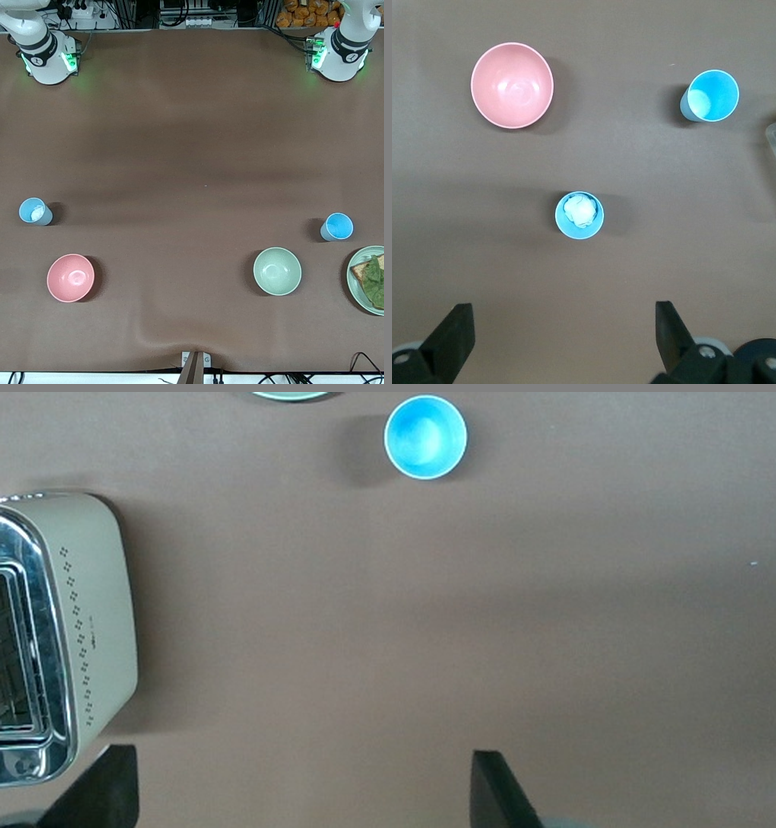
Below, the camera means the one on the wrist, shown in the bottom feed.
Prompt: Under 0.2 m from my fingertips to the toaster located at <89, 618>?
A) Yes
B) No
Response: B

